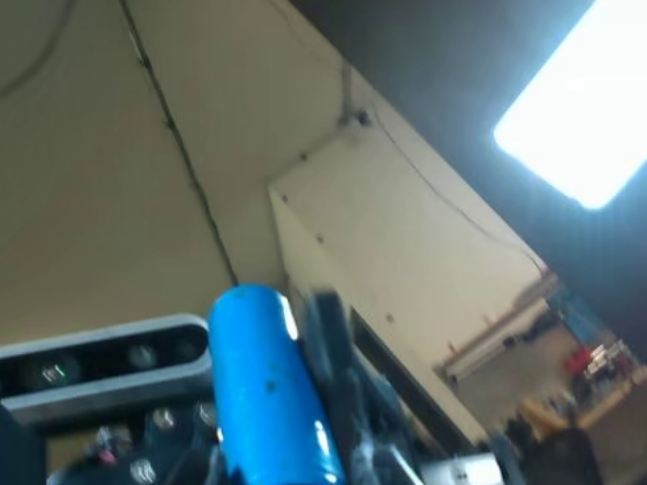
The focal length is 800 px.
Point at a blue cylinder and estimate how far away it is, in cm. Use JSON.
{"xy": [288, 480], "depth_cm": 9.7}
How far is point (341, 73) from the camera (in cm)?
342.1
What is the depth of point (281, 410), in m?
0.11
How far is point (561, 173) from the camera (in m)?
0.85
